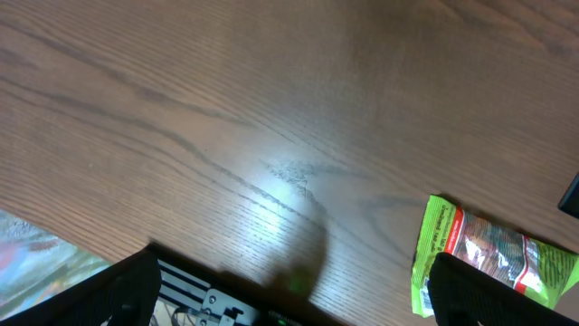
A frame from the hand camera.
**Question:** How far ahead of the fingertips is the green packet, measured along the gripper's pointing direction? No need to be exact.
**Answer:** 6 in

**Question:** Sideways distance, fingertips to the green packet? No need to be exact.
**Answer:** 10 in to the right

